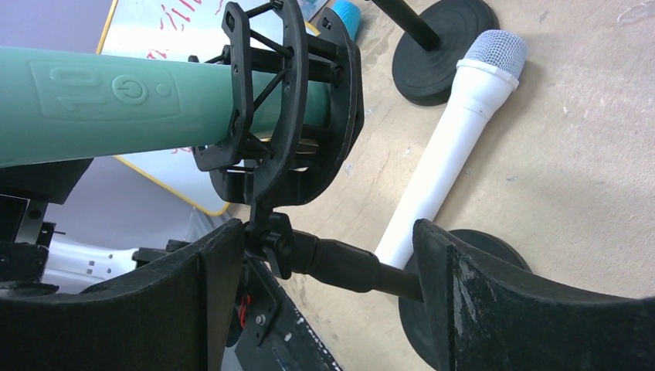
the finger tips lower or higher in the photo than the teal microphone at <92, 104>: Lower
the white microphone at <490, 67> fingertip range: 0.186 meters
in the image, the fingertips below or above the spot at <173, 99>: Below
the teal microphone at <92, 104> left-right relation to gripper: Left
